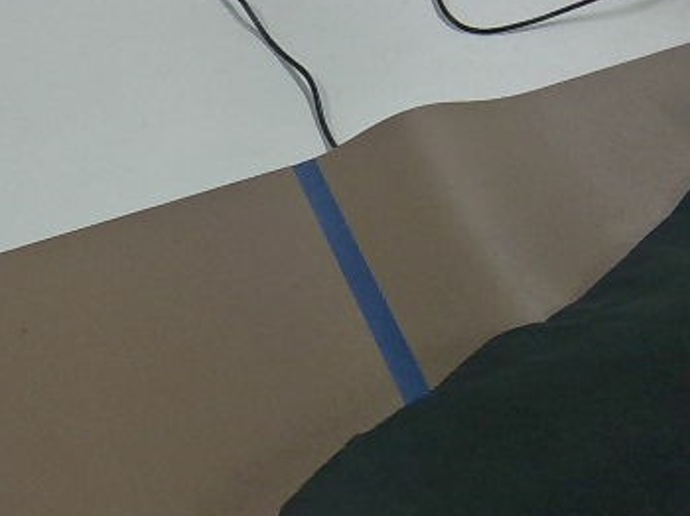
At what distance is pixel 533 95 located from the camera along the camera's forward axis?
1.344 feet

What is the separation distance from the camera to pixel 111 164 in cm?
53.0

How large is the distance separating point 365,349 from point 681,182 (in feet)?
0.488

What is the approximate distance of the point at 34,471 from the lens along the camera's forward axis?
0.308 m

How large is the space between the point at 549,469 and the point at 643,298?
0.269ft

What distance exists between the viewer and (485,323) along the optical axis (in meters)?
0.342

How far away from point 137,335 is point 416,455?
4.83 inches

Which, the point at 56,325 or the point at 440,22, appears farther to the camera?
the point at 440,22

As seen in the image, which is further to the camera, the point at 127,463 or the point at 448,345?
the point at 448,345

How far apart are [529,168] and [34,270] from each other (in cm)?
20.5

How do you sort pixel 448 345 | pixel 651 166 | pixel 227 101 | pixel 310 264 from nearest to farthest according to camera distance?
pixel 448 345 → pixel 310 264 → pixel 651 166 → pixel 227 101

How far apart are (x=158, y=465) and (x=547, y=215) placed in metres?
0.179

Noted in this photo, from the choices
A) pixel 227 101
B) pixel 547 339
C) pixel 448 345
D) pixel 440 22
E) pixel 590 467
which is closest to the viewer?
pixel 590 467

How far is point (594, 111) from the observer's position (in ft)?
1.327

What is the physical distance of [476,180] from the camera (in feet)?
1.249

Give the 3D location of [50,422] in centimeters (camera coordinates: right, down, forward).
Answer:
(-10.5, 5.9, 31.9)

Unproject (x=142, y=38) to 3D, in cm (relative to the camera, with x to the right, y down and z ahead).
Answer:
(-13.3, -14.5, 59.9)

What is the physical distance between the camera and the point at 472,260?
35.8 cm

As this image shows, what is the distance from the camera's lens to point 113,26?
60.7 cm

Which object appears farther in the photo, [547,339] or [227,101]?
[227,101]

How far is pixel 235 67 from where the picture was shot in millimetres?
580

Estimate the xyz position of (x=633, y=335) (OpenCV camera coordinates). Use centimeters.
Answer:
(8.8, 2.4, 29.1)

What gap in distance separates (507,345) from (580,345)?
29 mm
